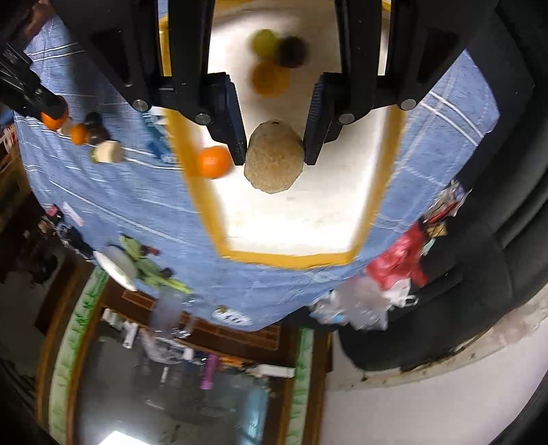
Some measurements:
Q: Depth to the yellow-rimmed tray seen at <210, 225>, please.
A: Roughly 0.255 meters from the viewpoint.
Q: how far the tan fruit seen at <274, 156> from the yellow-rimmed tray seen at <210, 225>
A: Looks like 0.176 meters.
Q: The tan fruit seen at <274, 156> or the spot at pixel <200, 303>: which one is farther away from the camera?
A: The more distant is the spot at pixel <200, 303>.
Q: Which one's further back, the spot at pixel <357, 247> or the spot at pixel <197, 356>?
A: That would be the spot at pixel <197, 356>.
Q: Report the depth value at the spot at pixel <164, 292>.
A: 0.474 meters, roughly.
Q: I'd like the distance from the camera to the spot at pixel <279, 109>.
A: 0.179 meters.
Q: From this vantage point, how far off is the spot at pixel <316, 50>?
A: Approximately 0.133 meters.
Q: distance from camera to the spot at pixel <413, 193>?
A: It's 0.205 meters away.
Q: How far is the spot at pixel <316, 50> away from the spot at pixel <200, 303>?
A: That's roughly 0.633 meters.
